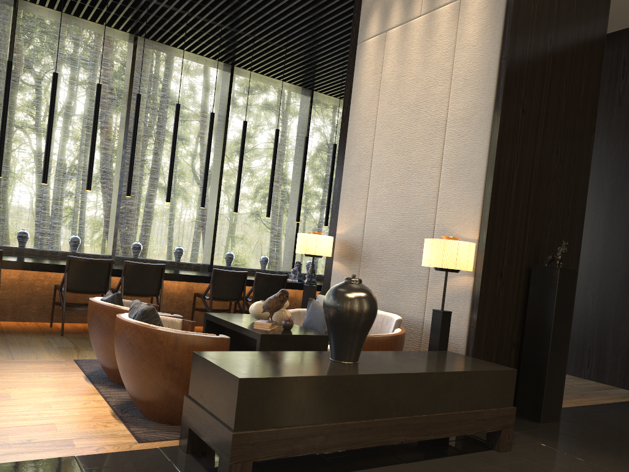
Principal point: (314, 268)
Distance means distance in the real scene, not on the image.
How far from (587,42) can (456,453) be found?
143 inches

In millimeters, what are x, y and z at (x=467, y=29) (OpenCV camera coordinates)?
(1259, -1965, 4484)

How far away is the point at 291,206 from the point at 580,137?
5410 mm

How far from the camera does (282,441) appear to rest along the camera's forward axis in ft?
8.24

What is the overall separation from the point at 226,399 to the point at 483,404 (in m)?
1.65

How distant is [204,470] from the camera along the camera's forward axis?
2.62m

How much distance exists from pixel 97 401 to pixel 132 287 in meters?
2.66

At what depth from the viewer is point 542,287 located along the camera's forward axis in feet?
14.0

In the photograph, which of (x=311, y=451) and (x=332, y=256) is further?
(x=332, y=256)

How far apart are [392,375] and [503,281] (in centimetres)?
182

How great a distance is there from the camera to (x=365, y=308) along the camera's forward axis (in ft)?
9.66

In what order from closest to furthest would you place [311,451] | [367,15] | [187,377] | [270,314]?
[311,451] < [187,377] < [270,314] < [367,15]

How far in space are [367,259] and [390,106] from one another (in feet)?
4.86

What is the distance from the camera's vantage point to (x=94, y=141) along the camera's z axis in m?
6.42

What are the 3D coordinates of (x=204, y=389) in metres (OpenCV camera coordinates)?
(-0.54, 0.60, 2.69)

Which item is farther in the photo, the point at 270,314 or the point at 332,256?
the point at 332,256

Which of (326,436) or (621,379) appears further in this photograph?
(621,379)

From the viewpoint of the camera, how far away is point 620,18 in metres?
6.21

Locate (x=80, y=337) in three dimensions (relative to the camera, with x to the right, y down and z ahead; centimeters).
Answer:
(-243, 71, 563)

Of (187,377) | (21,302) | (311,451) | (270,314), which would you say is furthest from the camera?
(21,302)

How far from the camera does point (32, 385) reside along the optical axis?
3726 mm

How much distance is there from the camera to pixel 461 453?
3278 millimetres

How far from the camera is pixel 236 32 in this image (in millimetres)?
7209
